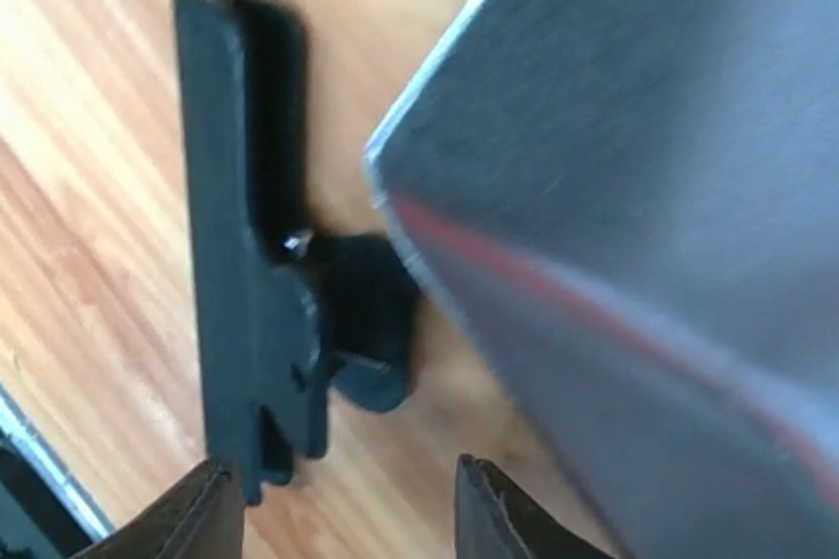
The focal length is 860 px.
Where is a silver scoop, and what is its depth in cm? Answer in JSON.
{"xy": [827, 219], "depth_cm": 10.2}
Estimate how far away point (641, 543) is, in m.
0.14
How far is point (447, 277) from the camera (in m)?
0.13
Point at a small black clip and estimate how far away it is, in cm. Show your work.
Pixel: (267, 319)
Endpoints: (285, 8), (319, 457)
Size in the image = sqrt((319 - 285)**2 + (457 - 8)**2) = 450 px
Physical size ~ 7.0 cm
Distance from the camera = focal length * physical size / size in the image = 860 * 7.0 / 450 = 13.4 cm
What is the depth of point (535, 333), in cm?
13.1
